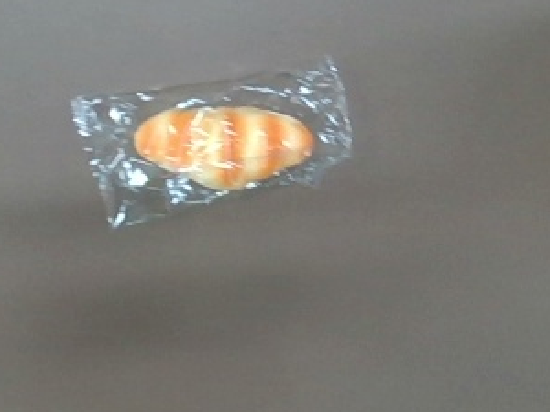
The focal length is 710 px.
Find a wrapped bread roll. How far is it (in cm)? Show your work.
Location: (215, 141)
Endpoints: (136, 149), (314, 149)
Size in pixels = 314 - 136 = 178 px
Physical size ~ 13.3 cm
Distance from the camera = focal length * physical size / size in pixels = 710 * 13.3 / 178 = 53.1 cm
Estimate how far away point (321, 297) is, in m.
0.568
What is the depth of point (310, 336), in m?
0.574
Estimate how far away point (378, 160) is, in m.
0.548
